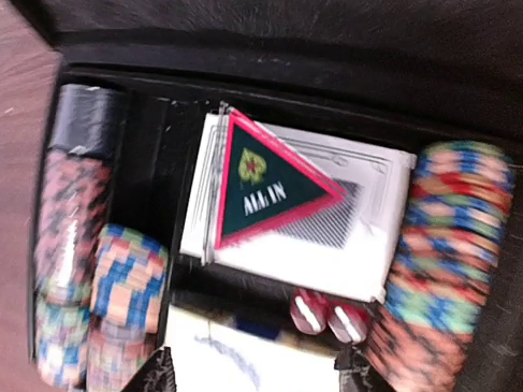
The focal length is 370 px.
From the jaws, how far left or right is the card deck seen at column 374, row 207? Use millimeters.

From here, 48 mm right.

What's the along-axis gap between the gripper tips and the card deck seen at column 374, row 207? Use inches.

About 2.4 in, forward only.

